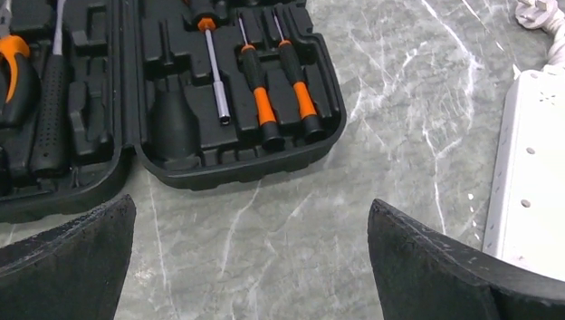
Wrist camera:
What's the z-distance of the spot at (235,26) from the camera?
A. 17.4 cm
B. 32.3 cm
B
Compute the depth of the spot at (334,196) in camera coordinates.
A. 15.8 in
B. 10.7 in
B
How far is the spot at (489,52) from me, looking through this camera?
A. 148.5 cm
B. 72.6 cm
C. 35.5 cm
C
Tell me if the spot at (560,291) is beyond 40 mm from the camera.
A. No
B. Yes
B
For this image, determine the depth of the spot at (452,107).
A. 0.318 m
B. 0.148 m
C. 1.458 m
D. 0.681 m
A
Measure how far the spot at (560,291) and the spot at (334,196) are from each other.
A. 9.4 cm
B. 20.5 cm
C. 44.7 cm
B
